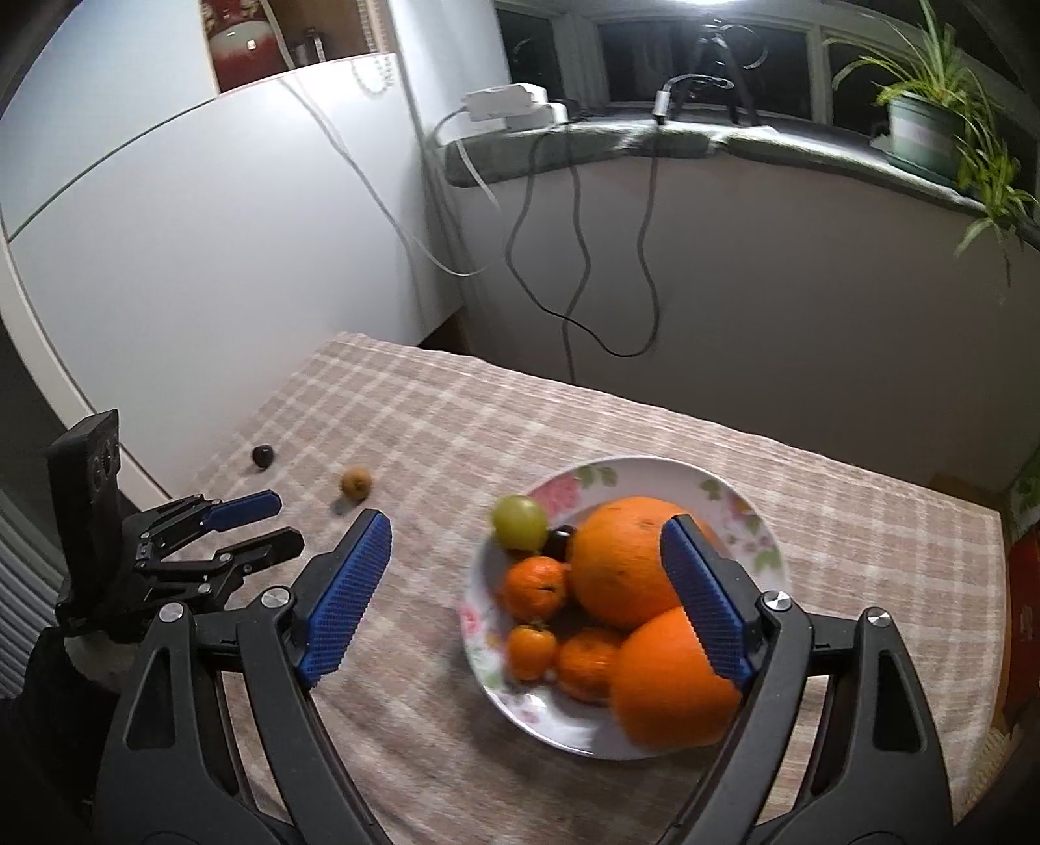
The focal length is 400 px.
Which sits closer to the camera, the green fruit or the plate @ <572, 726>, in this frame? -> The plate
